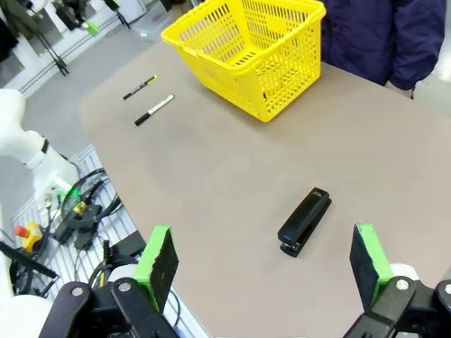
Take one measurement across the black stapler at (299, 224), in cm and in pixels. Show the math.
Real size ≈ 11.8 cm
Opposite edges: (283, 250), (321, 190)
Size in pixels = √((321 - 283)² + (250 - 190)²) = 71 px
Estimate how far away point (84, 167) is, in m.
1.05
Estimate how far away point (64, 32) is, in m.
3.61
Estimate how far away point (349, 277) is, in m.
0.46
